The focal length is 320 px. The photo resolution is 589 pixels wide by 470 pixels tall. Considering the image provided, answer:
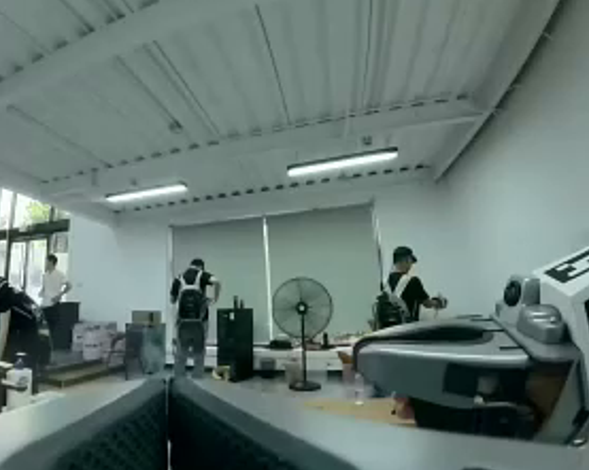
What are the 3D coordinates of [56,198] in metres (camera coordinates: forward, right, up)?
(4.154, -3.723, 0.582)

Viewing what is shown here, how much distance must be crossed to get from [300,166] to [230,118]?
983mm

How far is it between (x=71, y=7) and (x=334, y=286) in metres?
5.374

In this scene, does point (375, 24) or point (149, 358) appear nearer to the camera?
point (375, 24)

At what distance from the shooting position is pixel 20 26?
4.760ft

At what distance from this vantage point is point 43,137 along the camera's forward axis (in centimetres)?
284.6

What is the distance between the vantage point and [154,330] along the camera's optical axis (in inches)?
195.96

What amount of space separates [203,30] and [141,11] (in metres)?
0.495

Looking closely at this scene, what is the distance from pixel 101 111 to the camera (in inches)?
106.54

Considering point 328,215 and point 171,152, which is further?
point 328,215

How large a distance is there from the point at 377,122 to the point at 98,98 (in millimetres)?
2945

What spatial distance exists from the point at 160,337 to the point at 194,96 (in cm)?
415.7

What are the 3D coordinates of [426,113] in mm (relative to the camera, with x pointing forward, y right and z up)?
(3590, 1499, 1282)

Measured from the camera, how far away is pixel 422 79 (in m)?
3.183

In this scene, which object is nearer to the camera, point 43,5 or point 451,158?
point 43,5

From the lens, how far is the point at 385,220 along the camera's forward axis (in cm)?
577.6

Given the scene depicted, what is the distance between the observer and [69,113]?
257.7 centimetres

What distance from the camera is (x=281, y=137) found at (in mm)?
3707

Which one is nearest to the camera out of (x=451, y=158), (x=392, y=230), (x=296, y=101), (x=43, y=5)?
(x=43, y=5)

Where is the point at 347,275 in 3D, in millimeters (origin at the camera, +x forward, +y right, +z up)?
(5846, 923, -689)

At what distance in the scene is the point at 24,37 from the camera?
154.9 centimetres

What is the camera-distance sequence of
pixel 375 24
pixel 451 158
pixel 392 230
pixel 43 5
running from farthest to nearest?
pixel 392 230 > pixel 451 158 > pixel 375 24 > pixel 43 5

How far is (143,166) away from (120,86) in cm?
162.1
